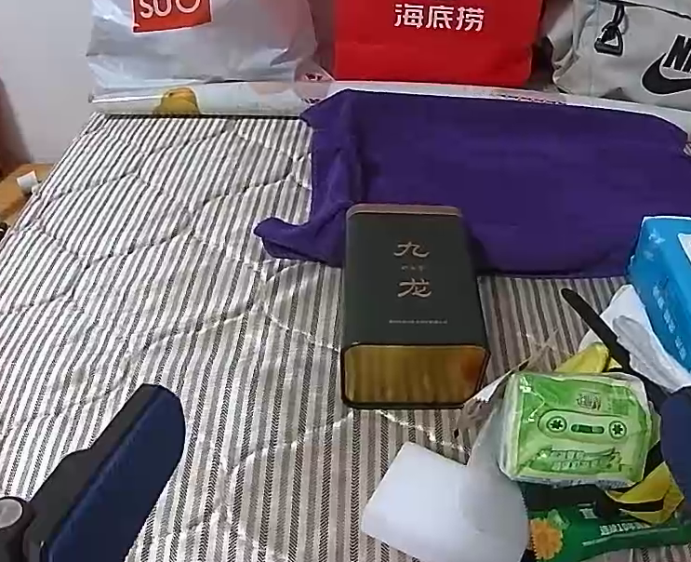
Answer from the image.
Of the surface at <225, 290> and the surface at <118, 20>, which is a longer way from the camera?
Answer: The surface at <118, 20>.
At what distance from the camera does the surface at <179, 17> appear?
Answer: About 50.0cm.
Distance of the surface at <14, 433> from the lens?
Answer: About 31.5cm.
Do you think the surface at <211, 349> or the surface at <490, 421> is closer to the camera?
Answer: The surface at <490, 421>.
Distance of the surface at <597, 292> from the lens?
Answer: About 40.6cm.
